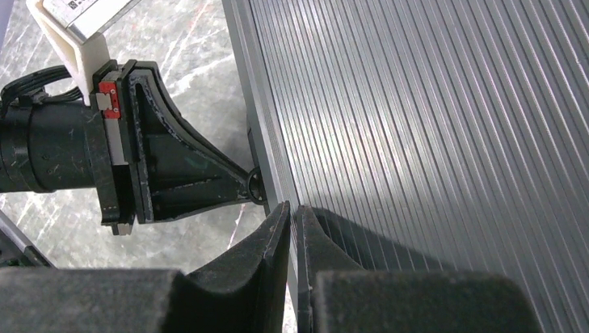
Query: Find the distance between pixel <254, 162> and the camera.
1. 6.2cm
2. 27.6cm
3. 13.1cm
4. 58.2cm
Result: 2.
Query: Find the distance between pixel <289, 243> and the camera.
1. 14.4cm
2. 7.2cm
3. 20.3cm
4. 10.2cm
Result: 1.
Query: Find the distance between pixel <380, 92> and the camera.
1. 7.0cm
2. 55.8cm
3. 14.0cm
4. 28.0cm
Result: 3.
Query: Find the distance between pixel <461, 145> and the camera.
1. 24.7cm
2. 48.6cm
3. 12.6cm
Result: 3.
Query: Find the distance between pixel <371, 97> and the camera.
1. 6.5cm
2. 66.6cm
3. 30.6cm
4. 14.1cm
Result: 4.
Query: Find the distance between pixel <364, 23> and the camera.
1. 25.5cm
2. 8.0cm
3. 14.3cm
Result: 3.
